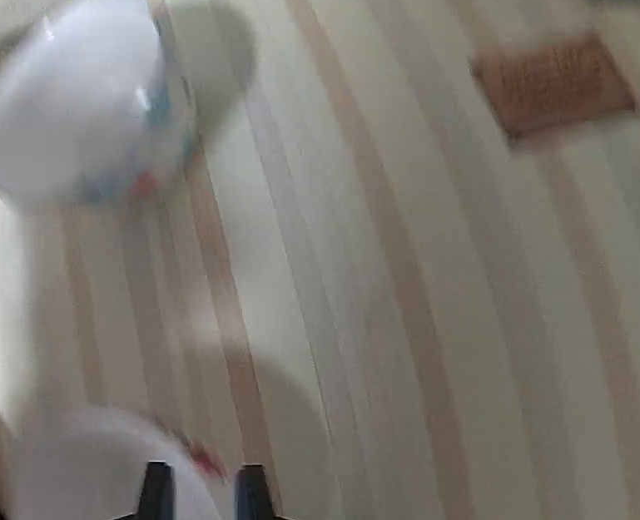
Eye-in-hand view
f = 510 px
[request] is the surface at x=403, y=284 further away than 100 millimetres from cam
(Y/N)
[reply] Y
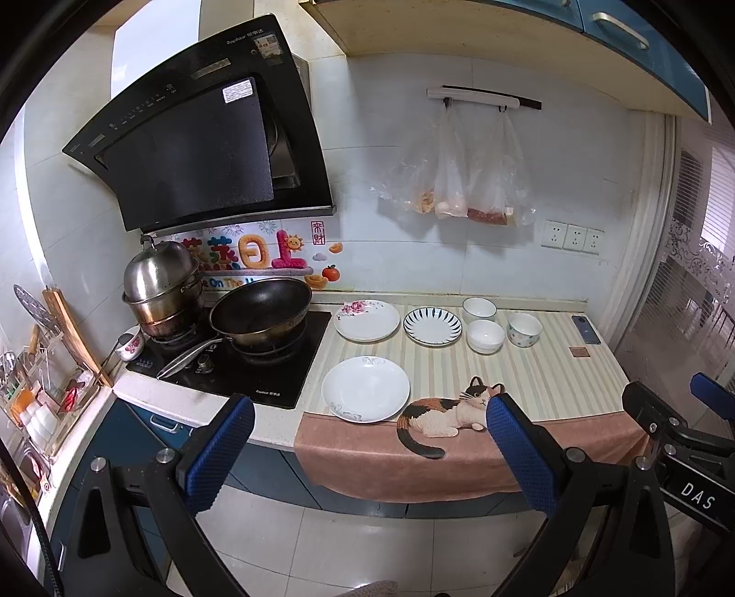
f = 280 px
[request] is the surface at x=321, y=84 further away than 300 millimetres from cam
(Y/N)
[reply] Y
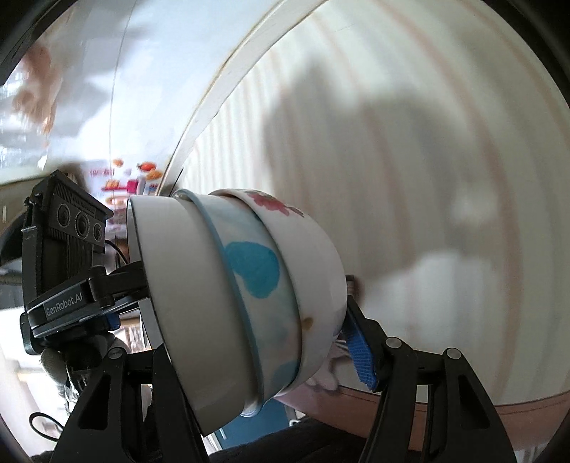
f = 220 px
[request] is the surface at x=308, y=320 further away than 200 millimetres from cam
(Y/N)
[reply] N
